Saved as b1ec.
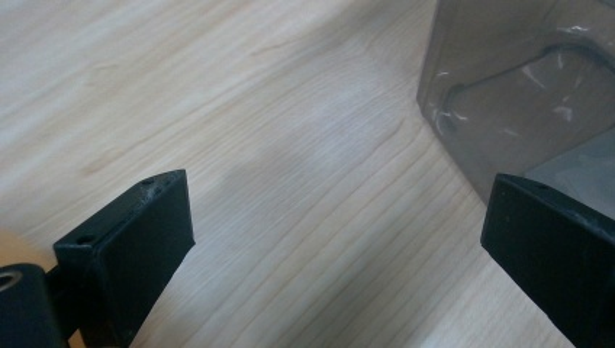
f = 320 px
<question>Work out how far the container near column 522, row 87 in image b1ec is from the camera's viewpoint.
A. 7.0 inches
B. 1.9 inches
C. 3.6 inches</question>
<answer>A</answer>
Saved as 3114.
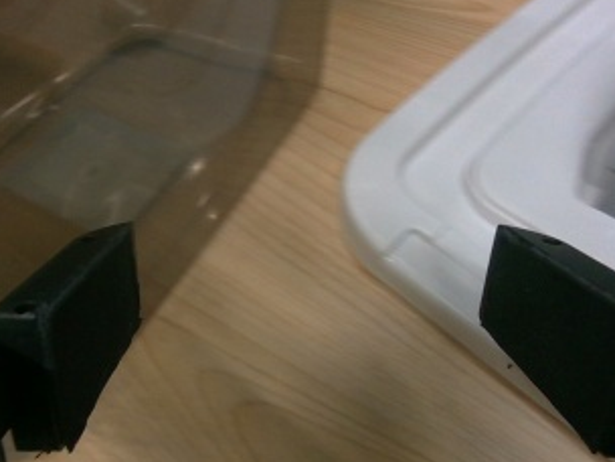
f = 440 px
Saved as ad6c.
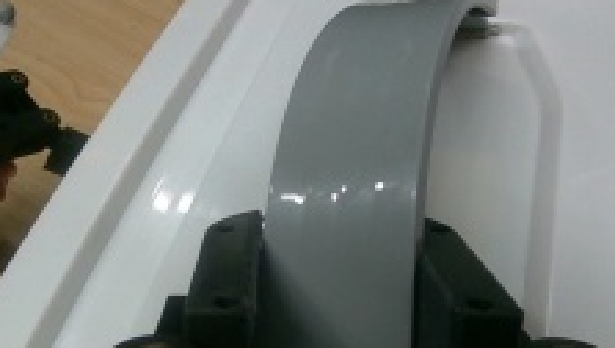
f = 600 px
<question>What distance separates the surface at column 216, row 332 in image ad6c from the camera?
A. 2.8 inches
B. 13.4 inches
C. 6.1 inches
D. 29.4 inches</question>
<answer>A</answer>
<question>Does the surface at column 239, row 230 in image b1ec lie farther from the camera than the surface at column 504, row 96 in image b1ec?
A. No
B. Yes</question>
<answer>A</answer>
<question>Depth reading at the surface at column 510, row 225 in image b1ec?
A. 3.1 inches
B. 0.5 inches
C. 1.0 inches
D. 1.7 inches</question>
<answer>A</answer>
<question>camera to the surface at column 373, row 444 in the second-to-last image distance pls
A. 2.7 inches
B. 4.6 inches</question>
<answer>B</answer>
